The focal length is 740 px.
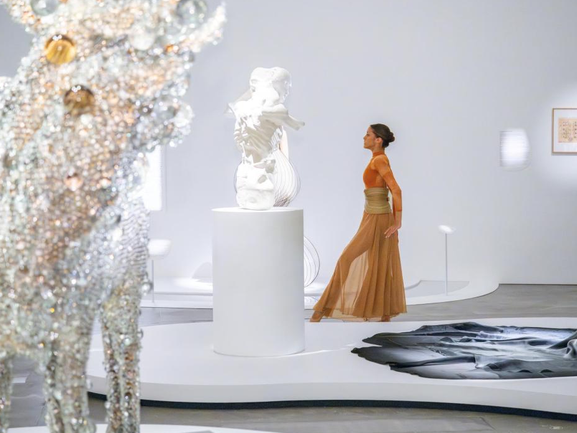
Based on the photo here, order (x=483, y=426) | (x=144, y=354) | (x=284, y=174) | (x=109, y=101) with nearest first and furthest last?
1. (x=109, y=101)
2. (x=483, y=426)
3. (x=144, y=354)
4. (x=284, y=174)

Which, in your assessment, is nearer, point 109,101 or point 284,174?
point 109,101

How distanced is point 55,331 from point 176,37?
0.60 meters

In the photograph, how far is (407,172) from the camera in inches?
370

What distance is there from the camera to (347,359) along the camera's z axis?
428 centimetres

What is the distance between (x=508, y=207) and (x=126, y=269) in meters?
8.27

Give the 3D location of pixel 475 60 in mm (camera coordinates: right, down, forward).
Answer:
(2335, -1939, 9227)

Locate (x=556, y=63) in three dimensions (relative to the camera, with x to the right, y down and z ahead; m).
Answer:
(3.31, -1.89, 9.14)

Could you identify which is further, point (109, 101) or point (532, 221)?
point (532, 221)

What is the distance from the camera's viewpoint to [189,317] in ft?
22.8

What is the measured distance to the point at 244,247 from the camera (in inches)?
171

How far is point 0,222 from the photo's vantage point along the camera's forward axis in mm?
1472

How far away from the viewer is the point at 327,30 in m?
9.38

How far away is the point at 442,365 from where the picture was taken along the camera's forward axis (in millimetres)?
4104

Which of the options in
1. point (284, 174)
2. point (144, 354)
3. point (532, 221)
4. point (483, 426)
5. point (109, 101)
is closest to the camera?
point (109, 101)

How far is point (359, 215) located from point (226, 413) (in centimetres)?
593

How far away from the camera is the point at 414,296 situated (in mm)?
7872

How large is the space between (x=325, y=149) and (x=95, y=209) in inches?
320

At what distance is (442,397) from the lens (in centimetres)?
374

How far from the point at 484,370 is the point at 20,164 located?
3090mm

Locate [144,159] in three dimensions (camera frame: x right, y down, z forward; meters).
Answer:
(-0.28, -0.11, 1.47)

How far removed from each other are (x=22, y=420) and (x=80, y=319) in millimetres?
2717

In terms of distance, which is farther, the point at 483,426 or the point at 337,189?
the point at 337,189
